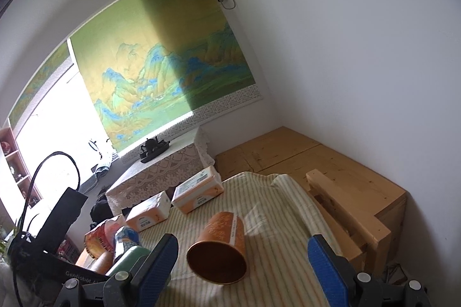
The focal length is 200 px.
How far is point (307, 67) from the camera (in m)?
0.877
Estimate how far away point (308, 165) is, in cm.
103.3
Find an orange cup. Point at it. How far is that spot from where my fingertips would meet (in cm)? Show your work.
Where the fingertips would meet: at (243, 236), depth ≈ 12.9 cm
Orange cup: at (217, 257), depth ≈ 24.4 cm
Forward = object depth - fingertip depth = 24.4 - 12.9 = 11.5 cm
Right of the fingertips ≈ -3.3 cm
Down from the fingertips ≈ 6.2 cm
Distance = √(forward² + right² + down²) = √(11.5² + (-3.3)² + 6.2²) = 13.5 cm
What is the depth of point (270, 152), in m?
1.394
